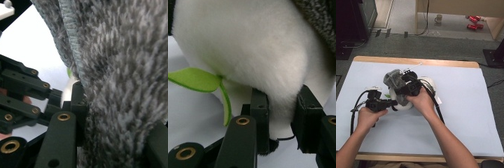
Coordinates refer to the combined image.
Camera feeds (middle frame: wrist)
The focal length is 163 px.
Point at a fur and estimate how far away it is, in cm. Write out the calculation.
Location: (282, 121)
Endpoints: (223, 77), (298, 10)
Apparent size = sqrt((298 - 223)^2 + (77 - 10)^2) = 101 px
Physical size ≈ 6.0 cm
Depth = focal length * physical size / apparent size = 163 * 6.0 / 101 = 9.7 cm
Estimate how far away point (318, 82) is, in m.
0.106
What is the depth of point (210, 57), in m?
0.092
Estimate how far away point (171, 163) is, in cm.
5.2
